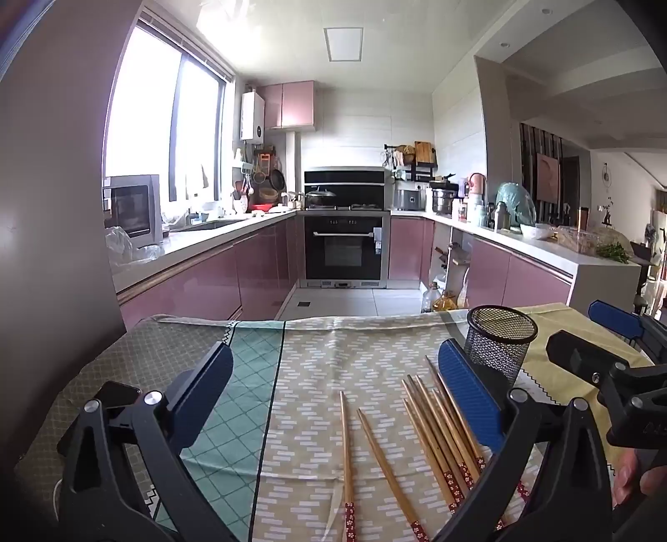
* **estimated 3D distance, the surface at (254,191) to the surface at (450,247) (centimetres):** 202.4
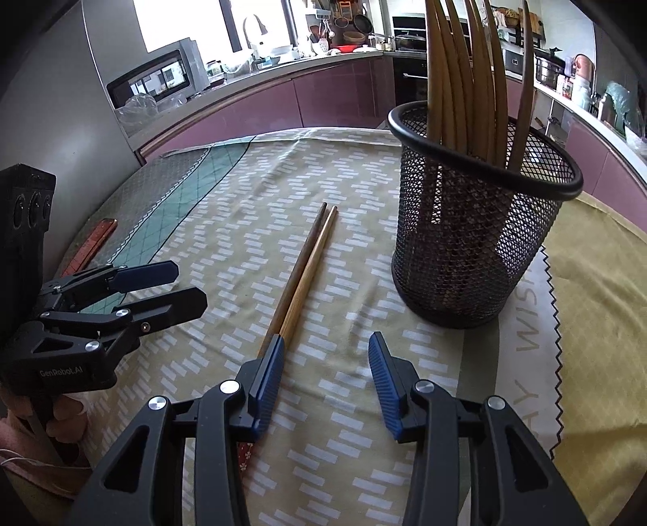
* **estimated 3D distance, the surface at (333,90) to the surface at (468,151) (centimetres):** 142.1
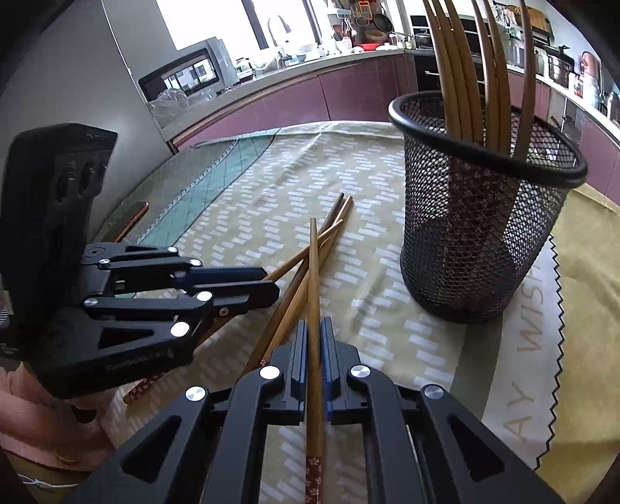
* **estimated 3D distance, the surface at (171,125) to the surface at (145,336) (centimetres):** 66.1
